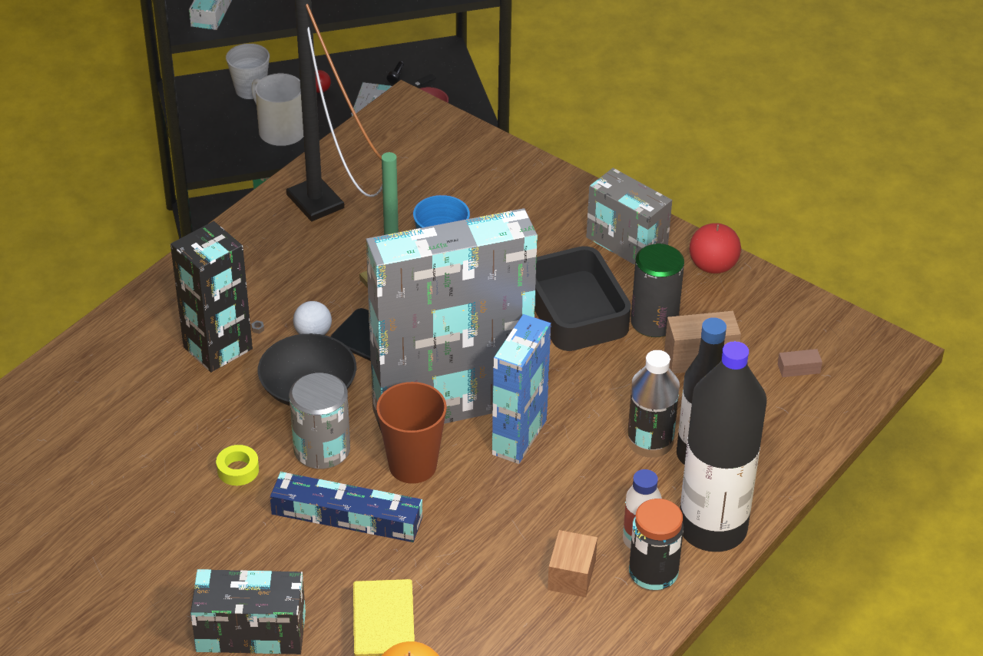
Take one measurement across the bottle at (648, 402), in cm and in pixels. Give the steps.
Real size ≈ 6.0 cm
Endpoints: (630, 401), (676, 406)
Size in pixels = √((676 − 630)² + (406 − 401)²) = 46 px
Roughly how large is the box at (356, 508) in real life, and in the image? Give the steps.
Real size ≈ 19.2 cm
Endpoints: (272, 492), (420, 521)
Size in pixels = √((420 − 272)² + (521 − 492)²) = 151 px
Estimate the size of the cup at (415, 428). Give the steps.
Real size ≈ 12.8 cm
Endpoints: (406, 382), (426, 480)
Size in pixels = √((426 − 406)² + (480 − 382)²) = 100 px
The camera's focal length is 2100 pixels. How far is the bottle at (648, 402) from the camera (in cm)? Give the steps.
Depth = focal length × real size / size in pixels = 2100 × 6.0 / 46 = 273.9 cm
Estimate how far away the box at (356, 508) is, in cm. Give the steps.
Depth = focal length × real size / size in pixels = 2100 × 19.2 / 151 = 267.0 cm
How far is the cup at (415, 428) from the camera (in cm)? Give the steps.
Depth = focal length × real size / size in pixels = 2100 × 12.8 / 100 = 268.8 cm
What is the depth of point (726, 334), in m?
2.813
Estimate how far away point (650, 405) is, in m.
2.670
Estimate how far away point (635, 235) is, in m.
2.965
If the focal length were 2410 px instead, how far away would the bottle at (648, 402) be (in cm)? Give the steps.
Depth = focal length × real size / size in pixels = 2410 × 6.0 / 46 = 314.3 cm
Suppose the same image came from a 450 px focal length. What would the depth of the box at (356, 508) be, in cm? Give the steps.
Depth = focal length × real size / size in pixels = 450 × 19.2 / 151 = 57.2 cm
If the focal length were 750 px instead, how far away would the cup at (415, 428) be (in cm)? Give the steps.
Depth = focal length × real size / size in pixels = 750 × 12.8 / 100 = 96.0 cm
